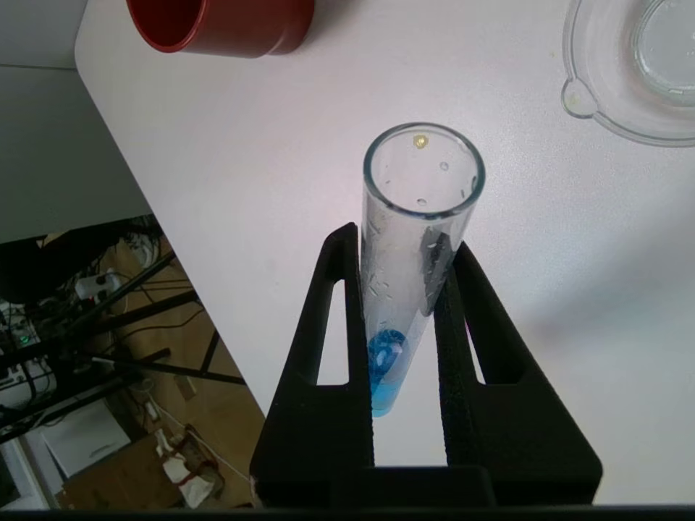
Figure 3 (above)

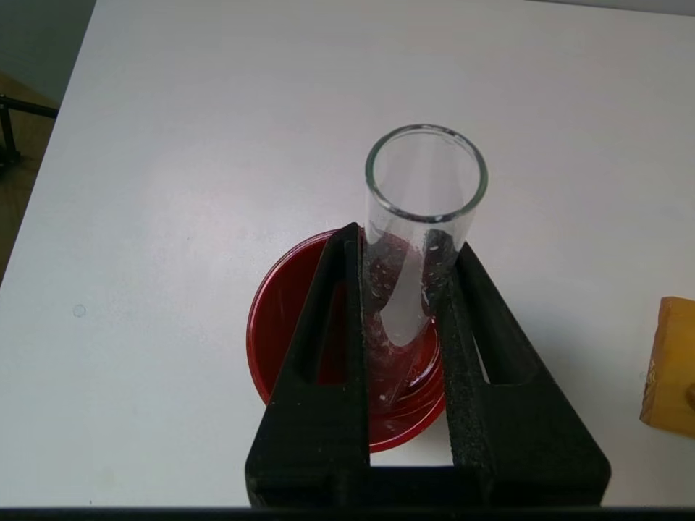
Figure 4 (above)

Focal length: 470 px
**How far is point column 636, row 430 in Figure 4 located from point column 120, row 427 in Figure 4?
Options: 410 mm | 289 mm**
289 mm

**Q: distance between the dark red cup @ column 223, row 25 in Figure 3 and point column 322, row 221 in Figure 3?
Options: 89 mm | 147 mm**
147 mm

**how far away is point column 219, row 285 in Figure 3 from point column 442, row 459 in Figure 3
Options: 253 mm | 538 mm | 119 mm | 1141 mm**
253 mm

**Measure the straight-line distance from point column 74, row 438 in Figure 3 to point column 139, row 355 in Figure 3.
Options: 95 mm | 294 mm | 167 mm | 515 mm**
515 mm

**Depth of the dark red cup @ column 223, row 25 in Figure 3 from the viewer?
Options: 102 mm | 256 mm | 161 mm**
256 mm

